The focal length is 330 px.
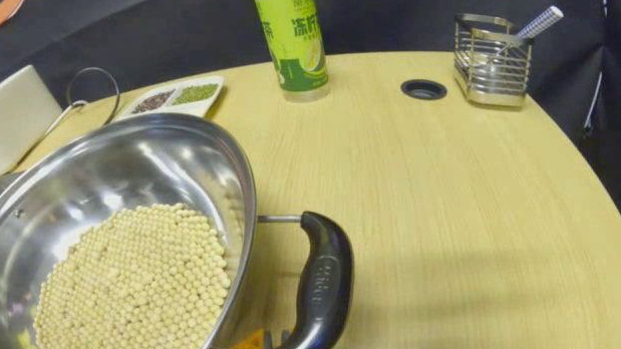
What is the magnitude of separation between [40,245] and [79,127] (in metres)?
0.35

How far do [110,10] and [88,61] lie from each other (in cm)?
15.5

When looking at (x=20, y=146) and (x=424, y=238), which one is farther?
(x=20, y=146)

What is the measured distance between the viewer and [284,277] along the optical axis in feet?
0.63

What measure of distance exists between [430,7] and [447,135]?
41.4 cm

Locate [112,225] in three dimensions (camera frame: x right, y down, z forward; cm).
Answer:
(-16.5, 4.5, 23.1)

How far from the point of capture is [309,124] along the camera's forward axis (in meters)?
0.33

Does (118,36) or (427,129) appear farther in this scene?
(118,36)

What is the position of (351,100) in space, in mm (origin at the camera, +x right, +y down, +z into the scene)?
(49, -97, 362)

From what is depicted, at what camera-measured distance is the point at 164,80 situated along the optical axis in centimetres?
64.1

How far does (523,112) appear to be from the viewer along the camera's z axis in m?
0.31

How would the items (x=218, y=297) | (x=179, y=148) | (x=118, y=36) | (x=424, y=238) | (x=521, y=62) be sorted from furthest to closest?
(x=118, y=36) → (x=521, y=62) → (x=179, y=148) → (x=424, y=238) → (x=218, y=297)

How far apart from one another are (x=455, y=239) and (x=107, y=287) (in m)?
0.25

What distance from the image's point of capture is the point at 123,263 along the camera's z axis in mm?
200

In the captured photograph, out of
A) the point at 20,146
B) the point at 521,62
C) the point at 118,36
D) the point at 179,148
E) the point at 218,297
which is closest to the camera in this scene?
the point at 218,297

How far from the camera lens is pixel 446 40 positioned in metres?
0.56

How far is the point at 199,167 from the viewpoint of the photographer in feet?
0.77

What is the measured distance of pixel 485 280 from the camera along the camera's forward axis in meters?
0.17

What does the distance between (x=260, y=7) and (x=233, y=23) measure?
310mm

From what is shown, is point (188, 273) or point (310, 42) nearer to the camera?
point (188, 273)

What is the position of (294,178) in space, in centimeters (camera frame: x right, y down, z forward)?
(-1.3, 0.3, 27.0)

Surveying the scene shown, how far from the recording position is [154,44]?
58.2cm

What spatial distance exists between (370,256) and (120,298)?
6.83 inches
